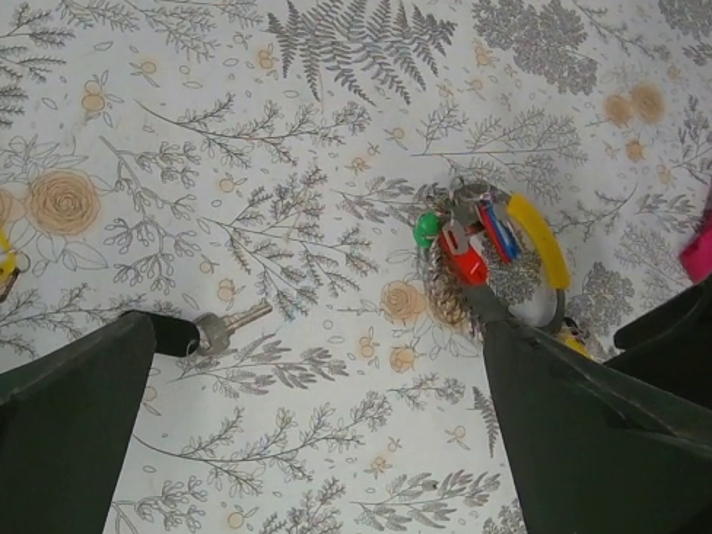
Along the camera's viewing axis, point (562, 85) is 48.6cm out.
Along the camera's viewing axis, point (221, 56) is 37.1cm out.
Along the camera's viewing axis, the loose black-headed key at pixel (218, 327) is 34.0cm out.
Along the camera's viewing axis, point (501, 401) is 14.4cm out.
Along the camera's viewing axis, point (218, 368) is 33.7cm out.
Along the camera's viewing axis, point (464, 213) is 40.6cm out.
